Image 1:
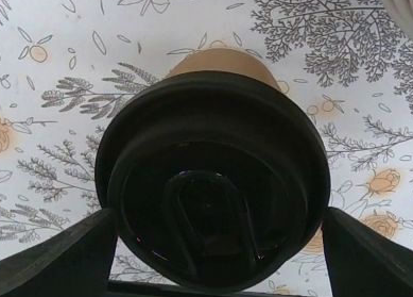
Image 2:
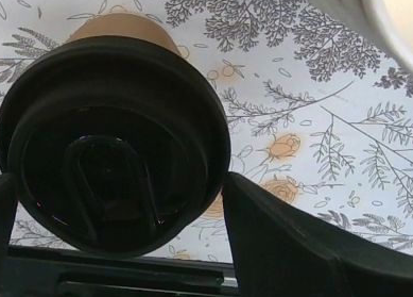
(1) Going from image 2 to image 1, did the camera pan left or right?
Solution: left
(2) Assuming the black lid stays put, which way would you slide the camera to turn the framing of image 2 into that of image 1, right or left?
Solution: left
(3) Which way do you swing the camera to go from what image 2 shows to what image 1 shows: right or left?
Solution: left
